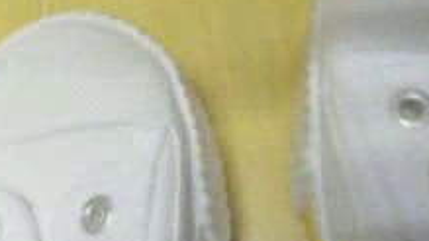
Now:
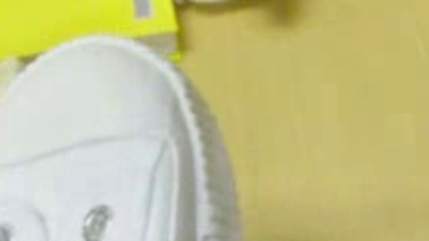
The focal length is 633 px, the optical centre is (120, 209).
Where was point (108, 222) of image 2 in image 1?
moved
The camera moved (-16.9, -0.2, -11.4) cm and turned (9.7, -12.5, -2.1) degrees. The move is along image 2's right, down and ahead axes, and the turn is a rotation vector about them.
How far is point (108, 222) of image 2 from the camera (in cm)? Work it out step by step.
Same point in image 1: it moved, so can't triangulate
Depth by eye ≈ 14.7 cm
